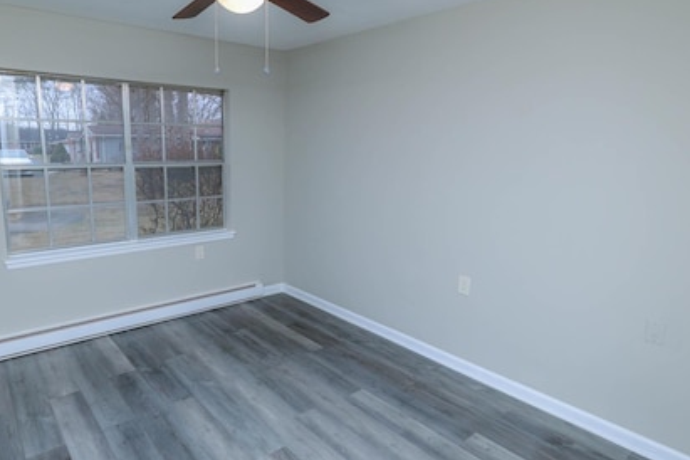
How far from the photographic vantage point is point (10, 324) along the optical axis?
274cm

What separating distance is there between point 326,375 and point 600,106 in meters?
2.22

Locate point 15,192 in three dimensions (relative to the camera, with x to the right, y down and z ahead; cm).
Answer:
(-235, -27, 269)

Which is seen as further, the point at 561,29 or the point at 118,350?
the point at 118,350

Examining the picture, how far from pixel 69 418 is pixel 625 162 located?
3247mm

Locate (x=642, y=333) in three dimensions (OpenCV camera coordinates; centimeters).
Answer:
(145, 51, 243)

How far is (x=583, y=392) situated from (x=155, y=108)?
3.54 metres

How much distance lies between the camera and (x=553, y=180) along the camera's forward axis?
2.60m

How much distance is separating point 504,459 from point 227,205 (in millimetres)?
2823

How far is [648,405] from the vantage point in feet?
8.03

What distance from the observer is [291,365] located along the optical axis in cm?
301

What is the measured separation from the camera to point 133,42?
301 cm

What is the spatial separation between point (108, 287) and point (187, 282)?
0.69m

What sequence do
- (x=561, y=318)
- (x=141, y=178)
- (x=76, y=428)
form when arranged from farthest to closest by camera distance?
(x=141, y=178) → (x=561, y=318) → (x=76, y=428)

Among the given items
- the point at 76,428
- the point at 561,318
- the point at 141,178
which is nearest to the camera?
the point at 76,428

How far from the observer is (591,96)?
95.3 inches

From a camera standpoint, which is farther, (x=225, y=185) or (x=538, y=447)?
(x=225, y=185)

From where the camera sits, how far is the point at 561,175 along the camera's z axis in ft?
8.44

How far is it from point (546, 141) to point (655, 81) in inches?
20.7

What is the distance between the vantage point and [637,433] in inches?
98.3

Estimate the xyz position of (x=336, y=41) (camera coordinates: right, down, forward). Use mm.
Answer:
(-104, -1592, 3546)

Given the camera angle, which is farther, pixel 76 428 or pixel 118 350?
pixel 118 350

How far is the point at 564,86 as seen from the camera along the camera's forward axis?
98.1 inches
